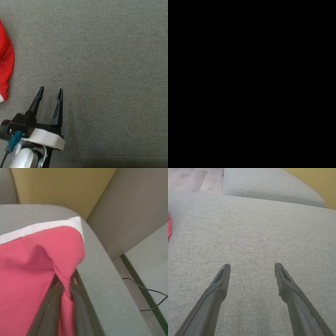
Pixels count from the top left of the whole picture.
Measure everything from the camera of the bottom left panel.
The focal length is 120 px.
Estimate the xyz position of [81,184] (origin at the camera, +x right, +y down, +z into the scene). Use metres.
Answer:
(-0.010, -0.211, 0.375)

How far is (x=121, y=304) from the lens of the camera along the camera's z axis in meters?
0.221

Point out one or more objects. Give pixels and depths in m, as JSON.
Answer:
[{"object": "armrest panel", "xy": [137, 207], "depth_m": 0.418}, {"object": "yellow cushion", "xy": [60, 189], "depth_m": 0.354}]

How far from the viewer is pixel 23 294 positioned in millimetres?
142

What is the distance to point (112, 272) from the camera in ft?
0.853

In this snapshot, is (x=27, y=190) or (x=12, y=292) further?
(x=27, y=190)

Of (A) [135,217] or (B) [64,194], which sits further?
(A) [135,217]

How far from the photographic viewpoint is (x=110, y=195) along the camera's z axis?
479mm

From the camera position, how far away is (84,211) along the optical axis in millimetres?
494

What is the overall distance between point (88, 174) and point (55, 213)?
0.170 metres

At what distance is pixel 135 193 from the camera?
0.412 metres

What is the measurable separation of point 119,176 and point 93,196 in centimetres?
10.6

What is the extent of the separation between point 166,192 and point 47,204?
0.340 m

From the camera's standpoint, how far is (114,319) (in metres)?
0.197

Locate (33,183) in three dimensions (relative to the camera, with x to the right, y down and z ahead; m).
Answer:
(-0.145, -0.197, 0.323)

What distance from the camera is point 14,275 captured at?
0.149 metres

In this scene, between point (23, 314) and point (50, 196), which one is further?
point (50, 196)

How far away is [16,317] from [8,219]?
0.612 ft
